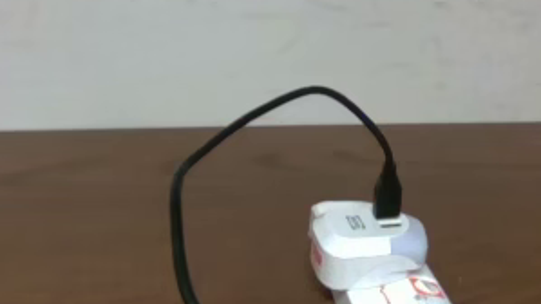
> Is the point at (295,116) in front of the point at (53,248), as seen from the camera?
no
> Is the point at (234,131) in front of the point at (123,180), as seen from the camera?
no
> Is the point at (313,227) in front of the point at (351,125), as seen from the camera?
yes
